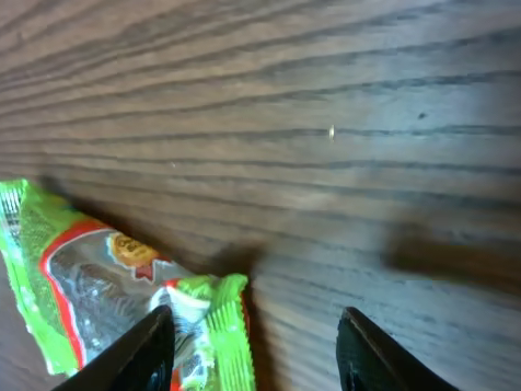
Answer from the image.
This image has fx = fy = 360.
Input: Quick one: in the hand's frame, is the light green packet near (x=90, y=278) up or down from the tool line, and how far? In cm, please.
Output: 2.2 down
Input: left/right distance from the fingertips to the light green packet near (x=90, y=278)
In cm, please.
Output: 6.9 left
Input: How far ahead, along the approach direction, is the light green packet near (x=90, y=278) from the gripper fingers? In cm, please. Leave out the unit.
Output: 4.8
